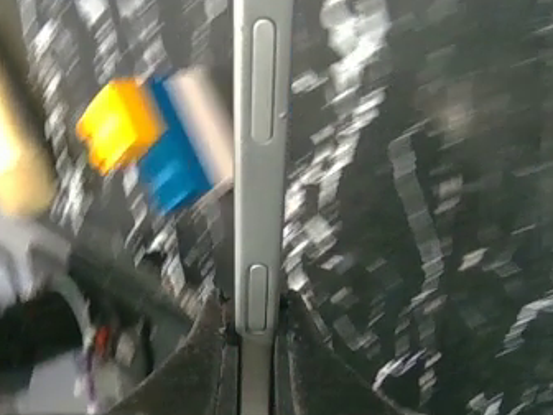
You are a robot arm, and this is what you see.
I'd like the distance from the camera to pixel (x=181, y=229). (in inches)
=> 15.9
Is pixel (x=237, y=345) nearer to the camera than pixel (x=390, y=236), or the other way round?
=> pixel (x=237, y=345)
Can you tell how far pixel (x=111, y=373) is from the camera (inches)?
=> 21.5
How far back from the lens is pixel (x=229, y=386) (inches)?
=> 3.6
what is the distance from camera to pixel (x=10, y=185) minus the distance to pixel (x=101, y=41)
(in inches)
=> 3.2
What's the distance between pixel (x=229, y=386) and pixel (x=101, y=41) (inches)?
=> 14.4
